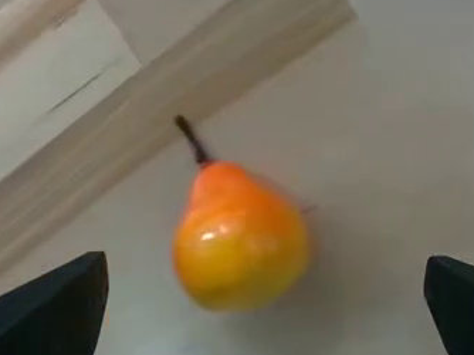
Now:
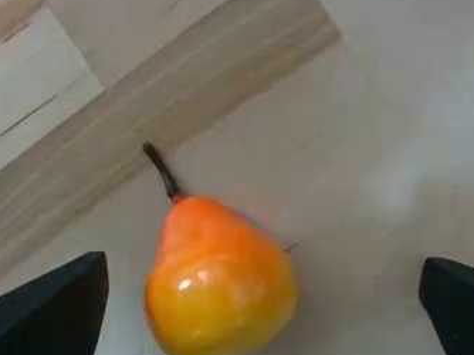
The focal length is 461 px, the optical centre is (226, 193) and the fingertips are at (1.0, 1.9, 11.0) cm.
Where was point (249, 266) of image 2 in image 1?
[264, 222]
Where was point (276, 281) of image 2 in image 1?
[289, 238]
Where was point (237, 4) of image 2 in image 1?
out of view
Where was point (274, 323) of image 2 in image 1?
[286, 276]
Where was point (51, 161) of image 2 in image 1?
[96, 131]
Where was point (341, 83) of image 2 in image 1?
[355, 59]
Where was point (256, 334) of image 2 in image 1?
[270, 285]
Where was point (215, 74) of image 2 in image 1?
[239, 52]
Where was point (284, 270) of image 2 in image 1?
[300, 229]
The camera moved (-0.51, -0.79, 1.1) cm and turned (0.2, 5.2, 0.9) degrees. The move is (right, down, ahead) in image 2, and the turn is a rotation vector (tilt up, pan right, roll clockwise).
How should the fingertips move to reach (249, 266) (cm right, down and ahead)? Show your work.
In image 1: (264, 222)
Lens distortion: small
With the camera's turn undone = (264, 222) rotated by (-0.2, -5.2, -0.9) degrees = (223, 223)
Parallax in y = 223 - 266 = -43 px
Pixels from centre = 223 - 193 = 30 px
Depth = (focal length · move down - pixels from centre · move ahead) / parallax = (461 · (-0.79) - 30 · 1.1) / (-43) = (-364.19 - 33) / (-43) = -397.19 / (-43) = 9.2 cm
Right of the camera = (x - centre x) · depth / focal length = (249 - 226) · 9.2 / 461 = 0.5 cm
Down from the camera = (y - centre y) · depth / focal length = (266 - 193) · 9.2 / 461 = 1.5 cm
Offset = (right, down, depth) - fingertips = (0.5, 1.5, 9.2) - (1.0, 1.9, 11.0) = (-0.5, -0.4, -1.8) cm
Between the fingers? maybe
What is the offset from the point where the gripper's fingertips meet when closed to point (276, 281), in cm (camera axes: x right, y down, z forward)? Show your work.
In image 1: (289, 238)
Lens distortion: small
With the camera's turn undone = (289, 238) rotated by (-0.2, -5.2, -0.9) degrees = (248, 239)
Parallax in y = 239 - 281 = -42 px
Pixels from centre = 239 - 193 = 46 px
Depth = (focal length · move down - pixels from centre · move ahead) / parallax = (461 · (-0.79) - 46 · 1.1) / (-42) = (-364.19 - 50.6) / (-42) = -414.79 / (-42) = 9.9 cm
Right of the camera = (x - centre x) · depth / focal length = (276 - 226) · 9.9 / 461 = 1.1 cm
Down from the camera = (y - centre y) · depth / focal length = (281 - 193) · 9.9 / 461 = 1.9 cm
Offset = (right, down, depth) - fingertips = (1.1, 1.9, 9.9) - (1.0, 1.9, 11.0) = (0.1, 0.0, -1.1) cm
Between the fingers? yes
